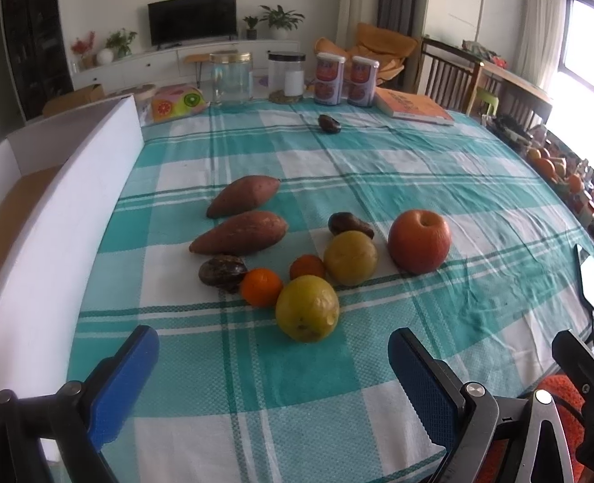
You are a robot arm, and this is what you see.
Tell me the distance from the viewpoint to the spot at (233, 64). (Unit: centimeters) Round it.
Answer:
Estimated at 49 centimeters.
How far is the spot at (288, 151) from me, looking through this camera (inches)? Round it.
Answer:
It's 17 inches away.
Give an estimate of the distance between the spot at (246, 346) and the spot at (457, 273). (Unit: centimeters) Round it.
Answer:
About 24 centimeters apart.
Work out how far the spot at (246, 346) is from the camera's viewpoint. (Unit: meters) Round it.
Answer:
About 0.21 meters from the camera.
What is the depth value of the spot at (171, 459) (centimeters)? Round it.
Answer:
I'd estimate 14 centimeters.
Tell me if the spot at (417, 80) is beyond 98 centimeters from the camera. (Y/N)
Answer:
Y
